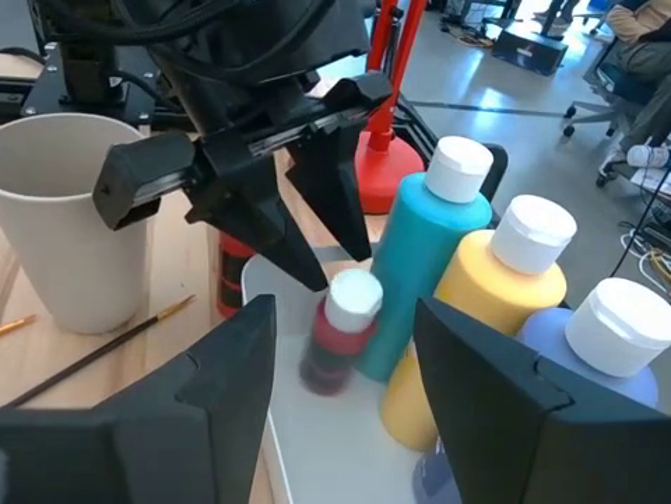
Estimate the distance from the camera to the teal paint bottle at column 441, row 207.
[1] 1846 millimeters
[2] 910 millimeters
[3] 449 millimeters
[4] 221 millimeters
[4]
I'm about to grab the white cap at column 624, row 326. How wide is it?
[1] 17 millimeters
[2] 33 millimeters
[2]
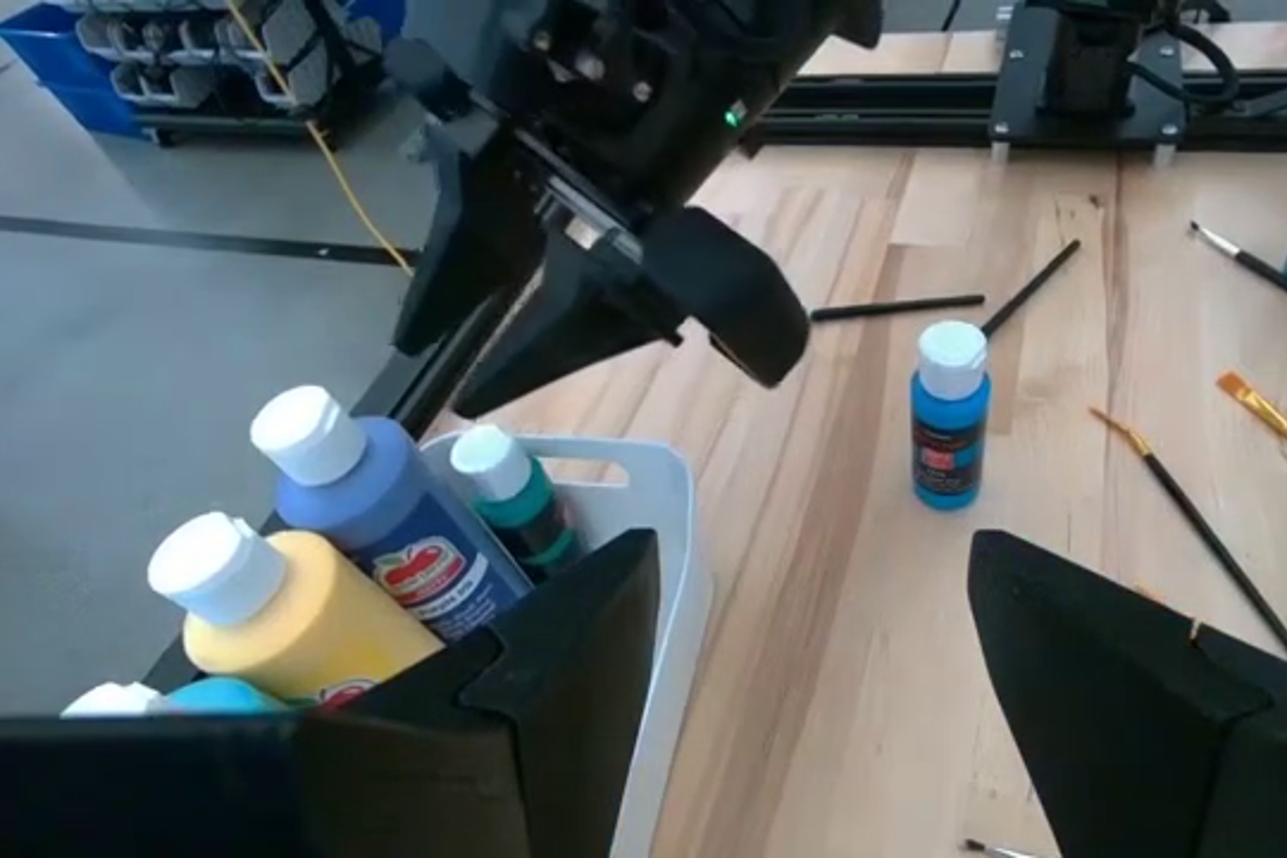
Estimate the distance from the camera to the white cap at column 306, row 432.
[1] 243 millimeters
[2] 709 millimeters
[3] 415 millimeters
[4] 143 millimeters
[1]
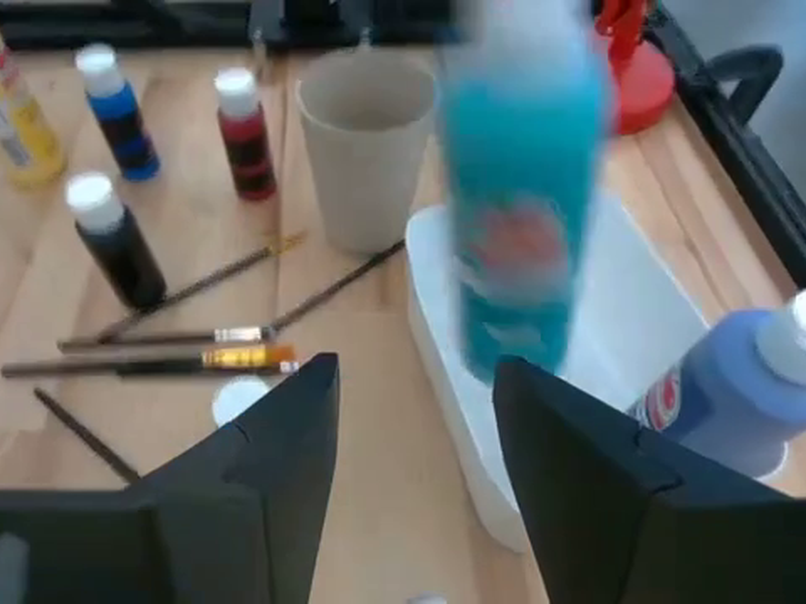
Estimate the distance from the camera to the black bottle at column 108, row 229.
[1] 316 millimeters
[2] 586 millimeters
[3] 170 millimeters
[1]
